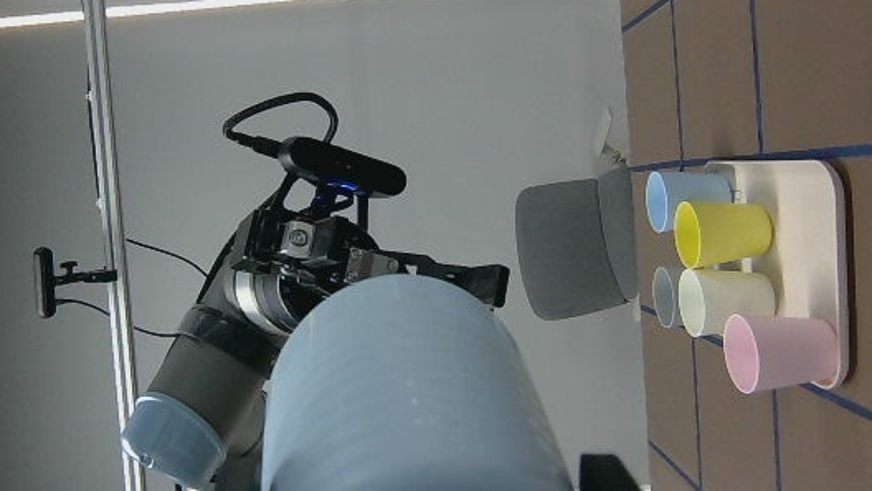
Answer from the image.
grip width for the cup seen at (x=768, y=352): 0.065 meters
